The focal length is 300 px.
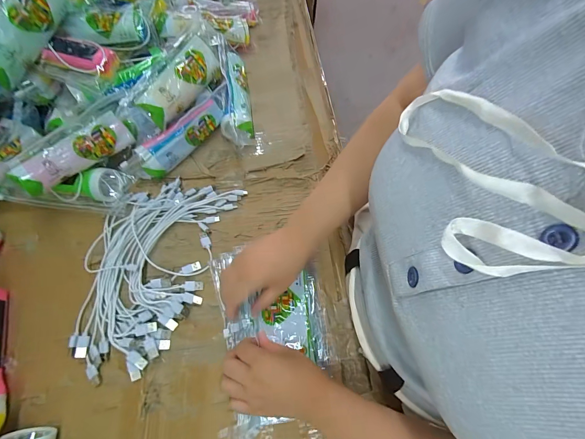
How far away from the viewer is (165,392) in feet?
1.30

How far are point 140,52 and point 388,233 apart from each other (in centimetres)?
53.6

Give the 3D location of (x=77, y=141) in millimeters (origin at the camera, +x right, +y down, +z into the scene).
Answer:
(-318, -115, 441)

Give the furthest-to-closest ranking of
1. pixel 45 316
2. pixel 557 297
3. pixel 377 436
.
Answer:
pixel 45 316
pixel 377 436
pixel 557 297

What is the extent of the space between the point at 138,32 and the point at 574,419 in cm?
65.8

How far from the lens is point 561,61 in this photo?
129mm

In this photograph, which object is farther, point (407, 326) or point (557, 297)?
point (407, 326)

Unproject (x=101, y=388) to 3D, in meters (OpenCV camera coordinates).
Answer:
(-0.252, 0.224, 0.393)

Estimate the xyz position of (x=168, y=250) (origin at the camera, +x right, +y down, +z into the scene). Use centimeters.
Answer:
(-19.4, 4.8, 46.7)

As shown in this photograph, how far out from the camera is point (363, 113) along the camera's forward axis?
144.2 centimetres

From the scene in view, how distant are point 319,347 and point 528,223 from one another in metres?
0.34

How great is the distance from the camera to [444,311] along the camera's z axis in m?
0.17

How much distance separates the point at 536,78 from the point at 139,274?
469 mm

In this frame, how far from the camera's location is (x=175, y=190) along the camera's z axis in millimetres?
500

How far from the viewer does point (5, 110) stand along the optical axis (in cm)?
52.4

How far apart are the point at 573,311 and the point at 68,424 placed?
1.737ft

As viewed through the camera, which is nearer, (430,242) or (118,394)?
(430,242)

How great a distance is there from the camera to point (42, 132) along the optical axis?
0.51 meters

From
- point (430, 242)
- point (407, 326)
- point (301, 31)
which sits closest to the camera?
point (430, 242)

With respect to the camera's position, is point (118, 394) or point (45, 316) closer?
point (118, 394)

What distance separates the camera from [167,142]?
1.610 feet

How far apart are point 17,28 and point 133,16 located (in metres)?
0.16

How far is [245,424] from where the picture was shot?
1.194 ft
